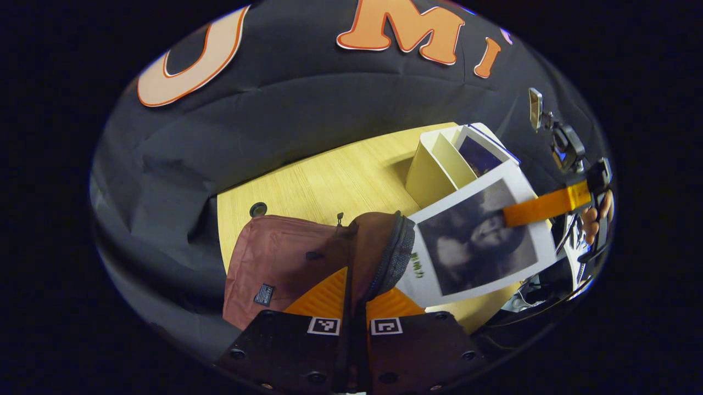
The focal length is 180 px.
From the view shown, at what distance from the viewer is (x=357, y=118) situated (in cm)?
45.4

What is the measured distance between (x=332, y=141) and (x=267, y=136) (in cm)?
20.7

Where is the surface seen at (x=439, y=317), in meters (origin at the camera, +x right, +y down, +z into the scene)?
(0.045, 0.066, 0.062)

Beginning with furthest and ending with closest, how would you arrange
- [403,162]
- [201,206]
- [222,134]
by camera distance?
[403,162] > [201,206] > [222,134]

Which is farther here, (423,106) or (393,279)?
(423,106)

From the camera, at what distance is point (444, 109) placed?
562 millimetres

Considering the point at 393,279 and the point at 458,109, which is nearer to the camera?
the point at 393,279

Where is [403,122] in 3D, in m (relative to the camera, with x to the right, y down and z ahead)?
(0.198, -0.338, 0.570)

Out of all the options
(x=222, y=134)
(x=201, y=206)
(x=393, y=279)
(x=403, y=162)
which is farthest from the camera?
(x=403, y=162)

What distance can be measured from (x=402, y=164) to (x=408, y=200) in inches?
6.38

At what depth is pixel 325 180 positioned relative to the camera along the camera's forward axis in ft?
1.74

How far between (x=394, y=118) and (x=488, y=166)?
352mm

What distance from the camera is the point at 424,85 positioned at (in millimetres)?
389

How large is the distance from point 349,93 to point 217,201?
0.56m

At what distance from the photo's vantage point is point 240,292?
0.945 feet

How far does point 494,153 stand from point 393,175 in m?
0.32

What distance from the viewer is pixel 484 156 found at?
1.061ft

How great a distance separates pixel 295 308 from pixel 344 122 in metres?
0.49

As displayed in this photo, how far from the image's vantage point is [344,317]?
0.07 metres

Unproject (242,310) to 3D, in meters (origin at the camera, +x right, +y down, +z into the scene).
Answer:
(-0.240, 0.273, 0.262)

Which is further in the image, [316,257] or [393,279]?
[316,257]

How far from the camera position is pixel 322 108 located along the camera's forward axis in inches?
14.44

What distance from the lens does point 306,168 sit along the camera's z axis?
0.55 meters
